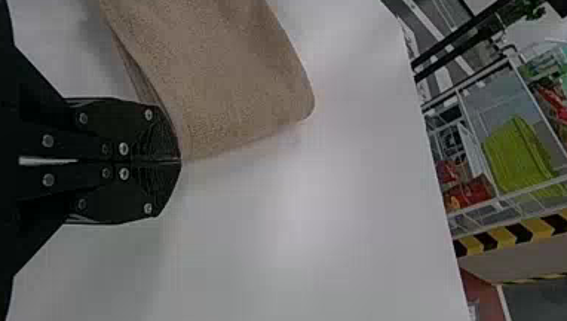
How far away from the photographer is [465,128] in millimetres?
2123

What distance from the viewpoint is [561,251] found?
1969mm

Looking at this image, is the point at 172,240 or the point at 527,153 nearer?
the point at 172,240

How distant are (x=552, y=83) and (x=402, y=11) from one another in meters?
3.622

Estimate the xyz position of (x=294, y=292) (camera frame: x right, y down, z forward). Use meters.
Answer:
(0.010, 0.116, 0.284)

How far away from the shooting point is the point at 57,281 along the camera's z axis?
18.6cm

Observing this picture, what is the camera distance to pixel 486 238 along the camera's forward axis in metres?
2.007

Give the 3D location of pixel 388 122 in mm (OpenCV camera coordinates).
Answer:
(182, -66, 557)

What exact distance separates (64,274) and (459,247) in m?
2.385

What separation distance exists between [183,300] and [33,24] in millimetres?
231

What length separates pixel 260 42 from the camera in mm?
384

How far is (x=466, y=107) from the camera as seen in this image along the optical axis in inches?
69.18

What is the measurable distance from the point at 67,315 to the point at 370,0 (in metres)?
0.855

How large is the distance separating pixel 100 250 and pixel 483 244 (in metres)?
2.340

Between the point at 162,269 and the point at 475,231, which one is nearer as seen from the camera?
the point at 162,269

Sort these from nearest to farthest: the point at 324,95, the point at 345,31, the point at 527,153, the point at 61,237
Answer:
1. the point at 61,237
2. the point at 324,95
3. the point at 345,31
4. the point at 527,153

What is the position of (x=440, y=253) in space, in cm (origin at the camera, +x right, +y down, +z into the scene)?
(23.0, 13.6, 46.8)

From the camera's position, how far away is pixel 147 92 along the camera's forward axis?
273mm

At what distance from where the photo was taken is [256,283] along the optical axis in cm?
26.5

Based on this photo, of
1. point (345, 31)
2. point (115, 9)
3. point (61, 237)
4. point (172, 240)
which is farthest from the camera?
point (345, 31)

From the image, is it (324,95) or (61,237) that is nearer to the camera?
(61,237)

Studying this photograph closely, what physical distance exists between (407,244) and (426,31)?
17.956ft

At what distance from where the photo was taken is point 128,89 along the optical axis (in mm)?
271
